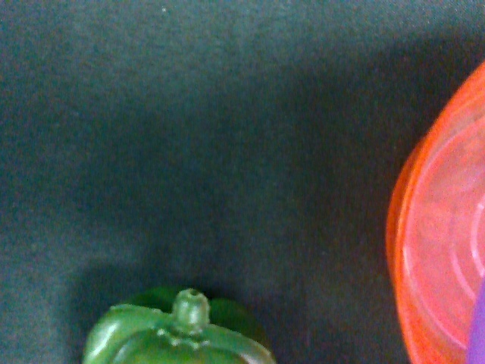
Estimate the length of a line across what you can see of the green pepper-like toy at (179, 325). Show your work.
Actual size ≈ 4.4 cm
Edge pixels: (94, 325), (260, 325)
Size in the image = 260 − 94 = 166 px
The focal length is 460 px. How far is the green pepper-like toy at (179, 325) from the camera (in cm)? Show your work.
Distance from the camera = focal length × actual size ÷ size in the image = 460 × 4.4 ÷ 166 = 12.2 cm
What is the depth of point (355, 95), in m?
0.146
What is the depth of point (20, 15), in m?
0.148
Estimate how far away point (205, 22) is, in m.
0.147
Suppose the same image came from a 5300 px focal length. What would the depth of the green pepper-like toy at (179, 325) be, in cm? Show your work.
Distance from the camera = focal length × actual size ÷ size in the image = 5300 × 4.4 ÷ 166 = 140.5 cm
